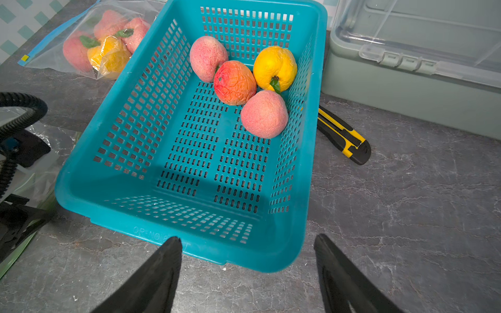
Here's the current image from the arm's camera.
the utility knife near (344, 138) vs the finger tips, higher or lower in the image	higher
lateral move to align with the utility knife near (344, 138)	16 centimetres to the right
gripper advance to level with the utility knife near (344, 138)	20 centimetres
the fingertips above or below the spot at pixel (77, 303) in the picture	above
